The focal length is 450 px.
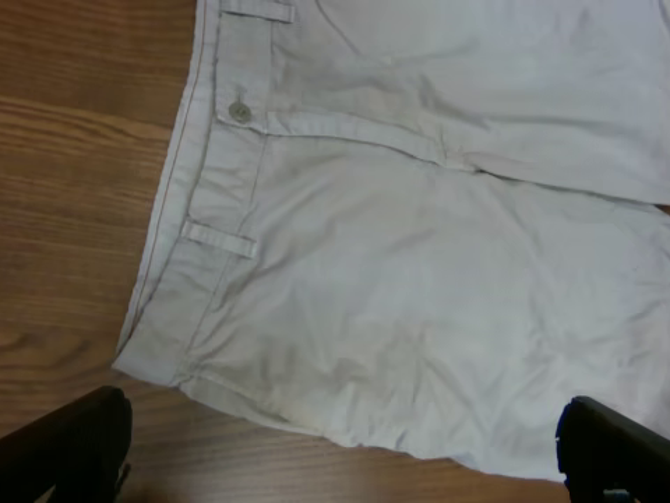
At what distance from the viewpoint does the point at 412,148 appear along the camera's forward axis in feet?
1.250

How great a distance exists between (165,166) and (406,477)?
0.313m

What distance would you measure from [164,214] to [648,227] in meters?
0.451

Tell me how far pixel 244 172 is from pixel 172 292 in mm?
103

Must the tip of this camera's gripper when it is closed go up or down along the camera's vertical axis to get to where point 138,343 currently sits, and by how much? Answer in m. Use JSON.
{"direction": "down", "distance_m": 0.029}

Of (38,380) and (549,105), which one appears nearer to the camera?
(38,380)

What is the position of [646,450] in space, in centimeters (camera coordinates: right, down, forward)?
(4.8, 3.1, 6.8)

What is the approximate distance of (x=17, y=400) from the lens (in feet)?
1.022

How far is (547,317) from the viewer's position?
0.403m

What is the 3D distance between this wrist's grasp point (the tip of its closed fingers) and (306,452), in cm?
28.8

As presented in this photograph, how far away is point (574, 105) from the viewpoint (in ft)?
1.395

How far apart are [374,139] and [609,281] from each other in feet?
0.867

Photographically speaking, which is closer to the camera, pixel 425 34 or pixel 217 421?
pixel 217 421

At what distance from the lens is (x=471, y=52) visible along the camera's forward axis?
40.4 centimetres

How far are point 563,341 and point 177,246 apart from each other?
34.1 cm

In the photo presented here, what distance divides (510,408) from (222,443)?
240 millimetres

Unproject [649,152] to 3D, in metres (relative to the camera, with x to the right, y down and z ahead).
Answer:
(0.319, -0.100, 0.446)

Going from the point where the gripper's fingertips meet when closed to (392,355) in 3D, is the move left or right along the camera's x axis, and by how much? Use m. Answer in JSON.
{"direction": "right", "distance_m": 0.044}

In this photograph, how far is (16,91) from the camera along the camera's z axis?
12.59 inches

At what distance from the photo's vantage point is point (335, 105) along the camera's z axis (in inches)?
14.63

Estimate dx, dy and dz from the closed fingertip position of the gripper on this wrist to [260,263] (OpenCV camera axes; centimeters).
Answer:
(-5.7, -2.5, 24.2)

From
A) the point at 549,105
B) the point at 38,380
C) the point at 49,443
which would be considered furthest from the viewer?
the point at 549,105

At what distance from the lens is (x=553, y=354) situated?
404 millimetres

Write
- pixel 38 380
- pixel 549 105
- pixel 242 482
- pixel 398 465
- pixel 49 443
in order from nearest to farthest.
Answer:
pixel 49 443 → pixel 38 380 → pixel 242 482 → pixel 398 465 → pixel 549 105

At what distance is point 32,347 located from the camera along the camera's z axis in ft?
1.033

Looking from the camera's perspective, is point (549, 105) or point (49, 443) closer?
point (49, 443)

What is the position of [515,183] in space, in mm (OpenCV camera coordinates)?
(166, -62, 409)
